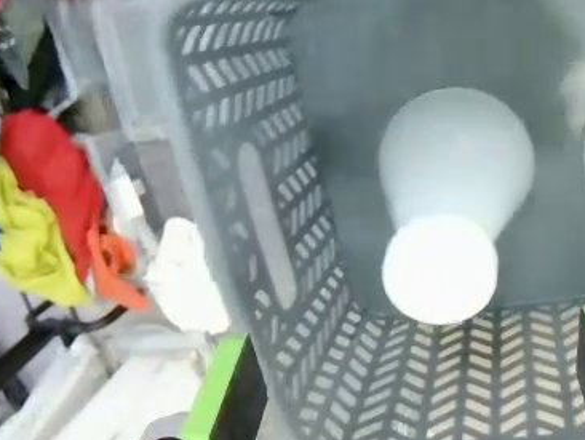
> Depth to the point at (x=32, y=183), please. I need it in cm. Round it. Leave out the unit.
131
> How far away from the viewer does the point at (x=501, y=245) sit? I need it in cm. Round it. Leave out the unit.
32
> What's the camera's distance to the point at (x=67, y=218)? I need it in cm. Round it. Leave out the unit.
130
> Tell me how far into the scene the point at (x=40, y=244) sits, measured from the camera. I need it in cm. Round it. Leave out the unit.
130
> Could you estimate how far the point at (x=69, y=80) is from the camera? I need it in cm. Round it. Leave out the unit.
130
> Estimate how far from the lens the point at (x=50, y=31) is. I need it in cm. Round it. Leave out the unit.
124
